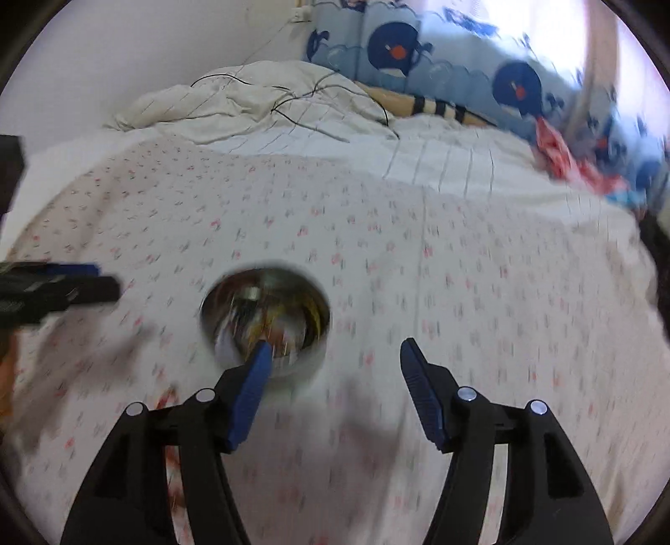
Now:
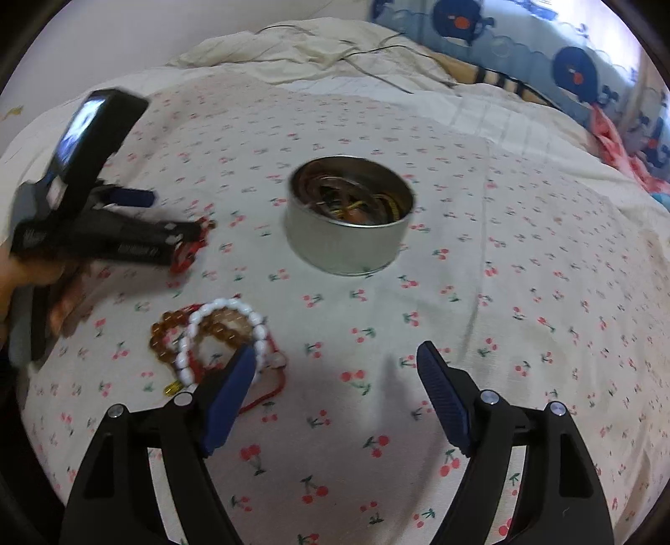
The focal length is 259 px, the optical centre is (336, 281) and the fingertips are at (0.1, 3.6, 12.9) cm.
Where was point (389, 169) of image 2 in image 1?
[305, 277]
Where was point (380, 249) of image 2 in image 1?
[302, 374]
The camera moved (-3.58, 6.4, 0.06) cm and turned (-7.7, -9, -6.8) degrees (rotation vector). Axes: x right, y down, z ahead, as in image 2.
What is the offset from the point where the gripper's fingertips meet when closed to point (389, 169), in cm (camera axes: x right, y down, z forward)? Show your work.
Match in image 1: (305, 277)
Lens distortion: too large to triangulate
Estimated depth ≈ 20.6 cm
Right of the camera ≈ 4.6 cm
Down from the camera ≈ -9.6 cm
From the fingertips = (right, down, depth) - fingertips = (4.6, -9.6, 20.6) - (0.1, 3.6, 12.9) = (4.5, -13.2, 7.7) cm
Would closing now pinch that exact spot? no
